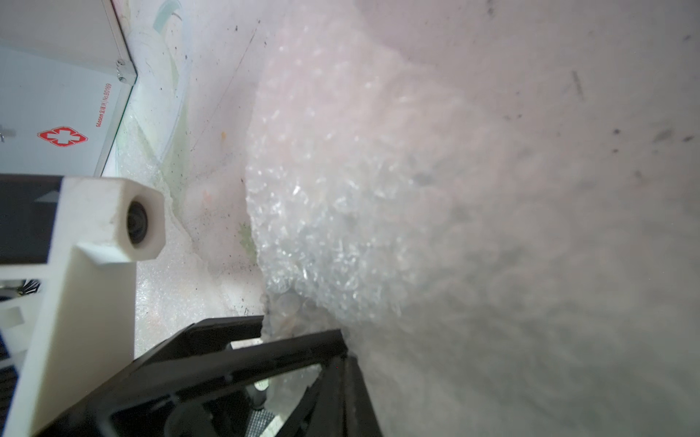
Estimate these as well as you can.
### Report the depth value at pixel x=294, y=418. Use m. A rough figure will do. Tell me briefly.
Somewhere near 0.10 metres.

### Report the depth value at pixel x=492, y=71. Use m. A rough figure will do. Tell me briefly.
Somewhere near 0.10 metres.

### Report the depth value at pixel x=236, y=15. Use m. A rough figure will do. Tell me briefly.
Somewhere near 0.16 metres.

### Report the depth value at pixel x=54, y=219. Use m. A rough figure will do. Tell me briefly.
Somewhere near 0.09 metres.

